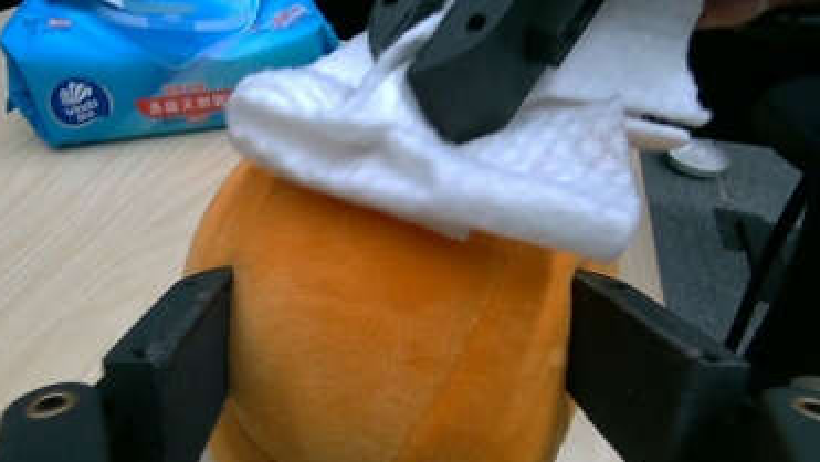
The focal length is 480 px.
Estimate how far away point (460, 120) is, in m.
0.072
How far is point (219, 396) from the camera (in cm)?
8.4
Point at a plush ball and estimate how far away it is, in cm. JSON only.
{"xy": [394, 423], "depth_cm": 8.8}
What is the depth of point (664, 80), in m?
0.090
